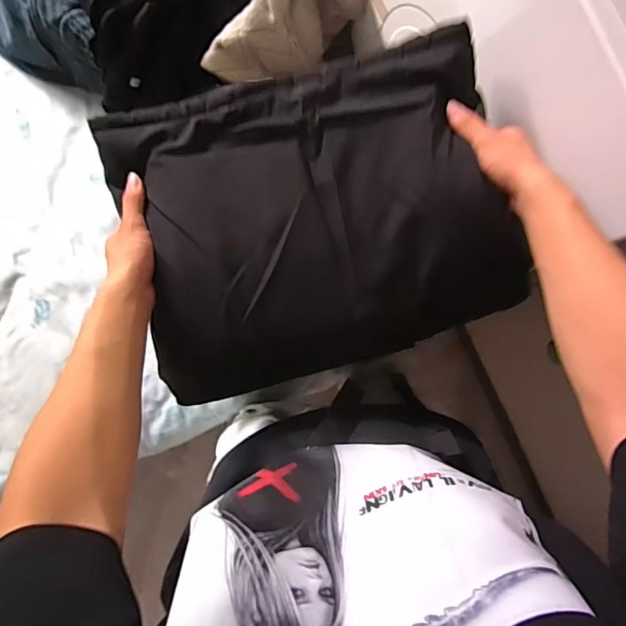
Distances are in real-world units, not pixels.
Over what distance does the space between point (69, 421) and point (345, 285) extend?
0.281 m

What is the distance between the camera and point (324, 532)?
33.1 centimetres

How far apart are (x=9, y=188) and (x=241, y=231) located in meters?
0.717

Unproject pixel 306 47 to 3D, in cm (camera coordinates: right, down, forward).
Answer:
(-1.2, -46.1, 80.0)

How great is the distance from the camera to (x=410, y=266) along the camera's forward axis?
0.487 m

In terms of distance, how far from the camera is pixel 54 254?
95.4 cm

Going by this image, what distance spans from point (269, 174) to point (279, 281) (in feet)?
0.372

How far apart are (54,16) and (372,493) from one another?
89.6cm

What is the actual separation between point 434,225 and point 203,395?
0.314 meters

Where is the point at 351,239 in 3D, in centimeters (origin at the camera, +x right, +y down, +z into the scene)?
(4.0, -7.7, 48.5)

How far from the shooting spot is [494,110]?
0.560m

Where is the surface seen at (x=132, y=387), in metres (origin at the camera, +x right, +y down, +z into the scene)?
(-0.165, 0.068, 0.441)

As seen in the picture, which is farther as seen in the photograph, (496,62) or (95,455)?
(496,62)

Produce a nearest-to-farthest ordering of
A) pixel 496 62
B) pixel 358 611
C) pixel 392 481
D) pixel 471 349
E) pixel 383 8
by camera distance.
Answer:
pixel 358 611 < pixel 392 481 < pixel 496 62 < pixel 383 8 < pixel 471 349

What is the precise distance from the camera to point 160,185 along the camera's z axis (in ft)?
1.650

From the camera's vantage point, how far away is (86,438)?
1.234ft

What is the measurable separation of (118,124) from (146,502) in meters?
1.262

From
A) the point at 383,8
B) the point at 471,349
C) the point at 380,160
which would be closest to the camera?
the point at 380,160

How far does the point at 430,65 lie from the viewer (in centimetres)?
47.4

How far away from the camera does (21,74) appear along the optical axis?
3.120 ft

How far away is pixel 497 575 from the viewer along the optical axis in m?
0.253

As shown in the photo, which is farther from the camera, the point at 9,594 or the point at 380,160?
the point at 380,160
